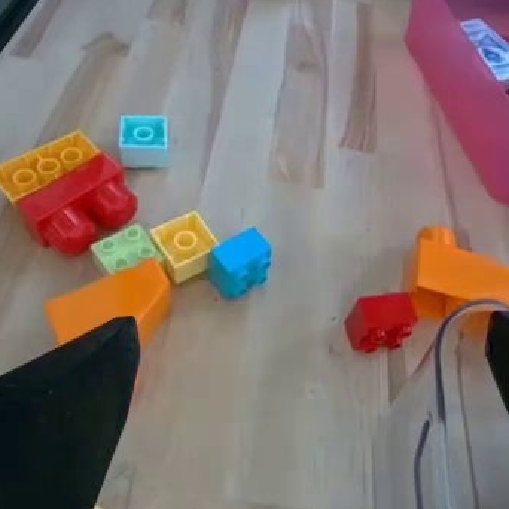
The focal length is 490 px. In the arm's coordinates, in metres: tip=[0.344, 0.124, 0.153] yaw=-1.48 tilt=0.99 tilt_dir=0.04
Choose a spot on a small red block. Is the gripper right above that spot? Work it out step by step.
Small red block: pixel (380, 317)
Spot straight below the gripper: (271, 488)
Error right in the picture ~ 0.058 m
Error up in the picture ~ 0.085 m
Picture right, in the arm's axes = (cos(yaw), sin(yaw)) = (cos(-1.48), sin(-1.48)) = (0.091, -0.996)
Picture up, in the arm's axes = (-sin(yaw), cos(yaw)) = (0.996, 0.091)
Move = error right * picture right + error up * picture up = 0.058 * (0.091, -0.996) + 0.085 * (0.996, 0.091) = (0.090, -0.050) m
Target = tip + move = (0.344, 0.124) + (0.090, -0.050) = (0.434, 0.074) m
Distance to move = sqrt(0.090**2 + (-0.050)**2) = 0.103 m
Lined up (within 0.02 m)? 0.103 >= 0.02, so no
